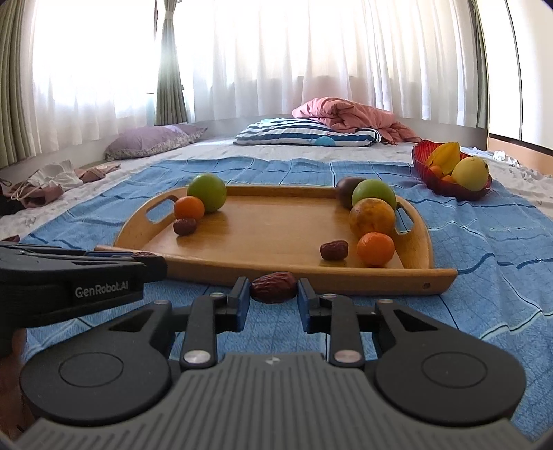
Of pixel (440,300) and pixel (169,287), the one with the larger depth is pixel (169,287).
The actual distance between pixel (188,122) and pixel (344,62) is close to 1.20 m.
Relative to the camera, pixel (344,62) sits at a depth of 1.45 m.
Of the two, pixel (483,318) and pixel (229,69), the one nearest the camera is pixel (483,318).
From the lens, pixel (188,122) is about 1.78 m away.
